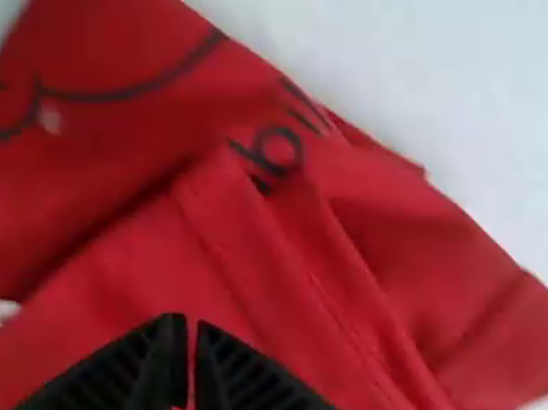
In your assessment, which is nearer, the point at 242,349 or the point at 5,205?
the point at 242,349

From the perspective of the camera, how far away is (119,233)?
0.177 metres

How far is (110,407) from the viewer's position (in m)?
0.101

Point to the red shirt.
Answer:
(221, 244)

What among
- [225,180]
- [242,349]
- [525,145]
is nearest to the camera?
[242,349]

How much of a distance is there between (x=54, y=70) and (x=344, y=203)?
88mm

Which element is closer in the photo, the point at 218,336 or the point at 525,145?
the point at 218,336

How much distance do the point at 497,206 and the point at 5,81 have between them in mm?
152

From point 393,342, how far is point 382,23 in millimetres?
92

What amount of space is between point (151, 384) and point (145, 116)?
0.087 metres

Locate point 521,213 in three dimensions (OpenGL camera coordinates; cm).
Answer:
(7.6, -0.3, -21.1)

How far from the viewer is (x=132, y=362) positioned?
11.4 cm

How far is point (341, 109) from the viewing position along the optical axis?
20.0 cm

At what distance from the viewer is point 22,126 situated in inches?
7.12

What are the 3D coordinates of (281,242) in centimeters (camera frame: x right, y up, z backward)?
(0.2, -1.0, -17.7)

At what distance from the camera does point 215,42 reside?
0.177m

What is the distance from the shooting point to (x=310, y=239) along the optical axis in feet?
0.591

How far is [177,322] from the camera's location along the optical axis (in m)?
0.132
